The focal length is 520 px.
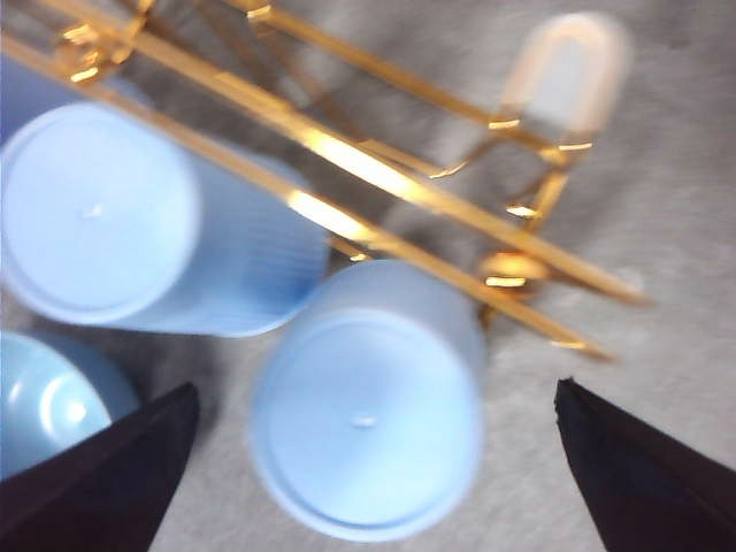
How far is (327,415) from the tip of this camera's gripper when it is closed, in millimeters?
14

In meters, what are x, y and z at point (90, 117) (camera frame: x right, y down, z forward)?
(-0.070, -0.038, 0.128)

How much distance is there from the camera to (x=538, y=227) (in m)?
0.252

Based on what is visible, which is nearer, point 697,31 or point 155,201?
point 155,201

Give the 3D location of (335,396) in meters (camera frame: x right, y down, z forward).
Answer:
(-0.010, 0.029, 0.123)

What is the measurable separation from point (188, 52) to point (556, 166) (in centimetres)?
19.4

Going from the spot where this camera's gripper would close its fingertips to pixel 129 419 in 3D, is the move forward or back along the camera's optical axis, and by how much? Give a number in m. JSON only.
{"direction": "back", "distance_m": 0.021}

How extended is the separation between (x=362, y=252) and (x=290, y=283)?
0.067 m

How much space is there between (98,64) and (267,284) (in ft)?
0.583

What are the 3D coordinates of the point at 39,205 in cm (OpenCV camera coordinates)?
(-8.3, -1.7, 12.9)

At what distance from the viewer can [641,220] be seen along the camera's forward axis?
24.7 cm

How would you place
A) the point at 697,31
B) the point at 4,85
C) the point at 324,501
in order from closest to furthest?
the point at 324,501
the point at 4,85
the point at 697,31

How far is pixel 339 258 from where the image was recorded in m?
0.266

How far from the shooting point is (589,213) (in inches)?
9.81

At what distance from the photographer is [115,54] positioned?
0.273 metres

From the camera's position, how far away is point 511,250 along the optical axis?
0.252 meters

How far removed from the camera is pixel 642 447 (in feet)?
0.291

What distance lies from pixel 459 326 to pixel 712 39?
20.1cm

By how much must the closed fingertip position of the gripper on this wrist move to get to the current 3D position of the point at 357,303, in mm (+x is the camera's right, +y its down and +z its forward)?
(-6, -22, 6)

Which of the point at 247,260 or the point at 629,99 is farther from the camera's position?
the point at 629,99

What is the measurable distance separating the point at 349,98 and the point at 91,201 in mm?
159

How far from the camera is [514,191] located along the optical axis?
25.3cm

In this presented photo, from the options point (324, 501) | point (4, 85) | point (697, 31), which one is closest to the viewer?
point (324, 501)

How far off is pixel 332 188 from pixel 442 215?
5.7 cm

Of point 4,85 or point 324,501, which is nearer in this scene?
point 324,501

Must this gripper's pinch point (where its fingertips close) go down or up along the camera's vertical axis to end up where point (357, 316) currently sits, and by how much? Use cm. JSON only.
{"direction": "up", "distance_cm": 1.9}

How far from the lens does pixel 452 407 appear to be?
0.397 feet
